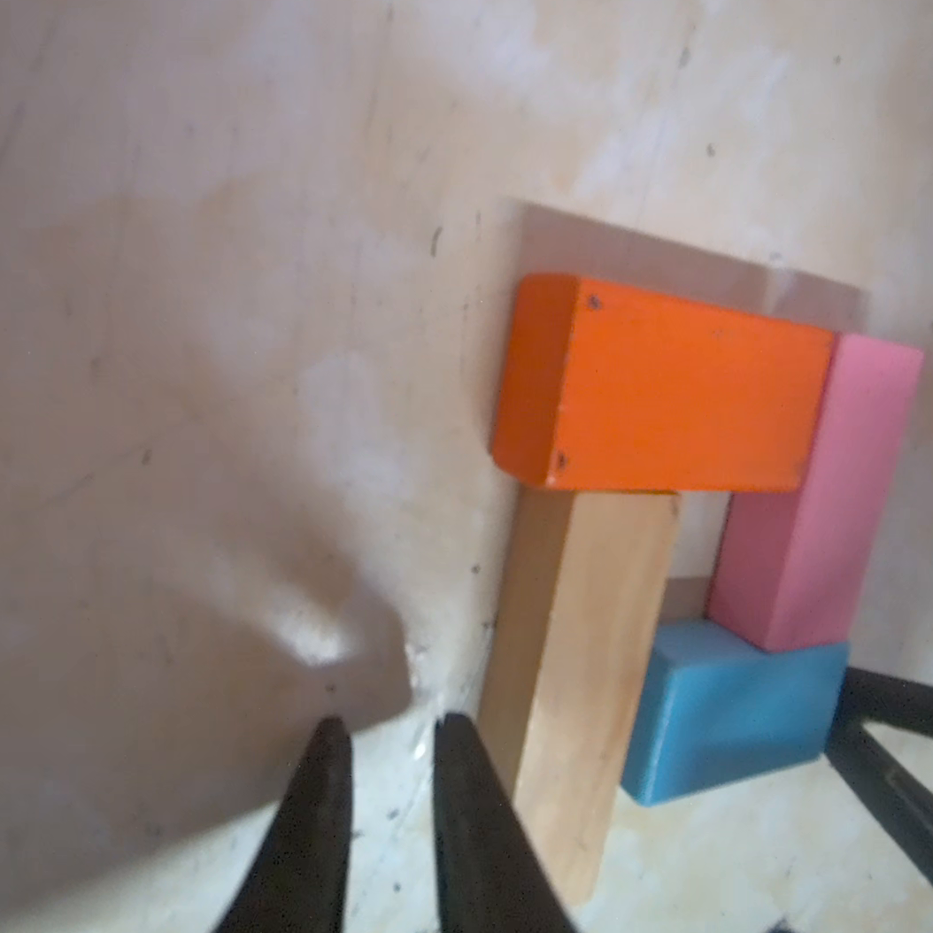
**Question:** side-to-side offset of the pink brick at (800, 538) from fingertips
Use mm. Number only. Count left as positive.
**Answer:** -80

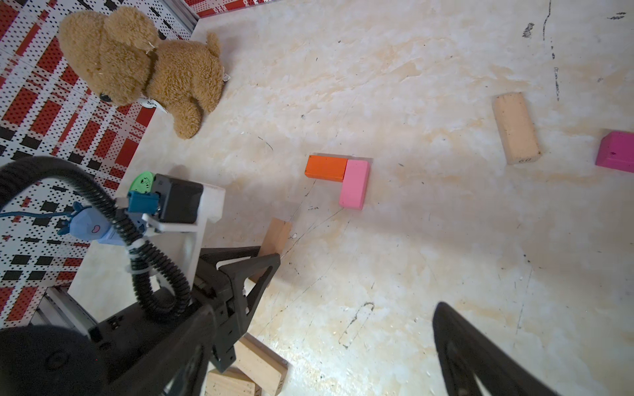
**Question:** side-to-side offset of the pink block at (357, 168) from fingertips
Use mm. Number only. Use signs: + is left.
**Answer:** -49

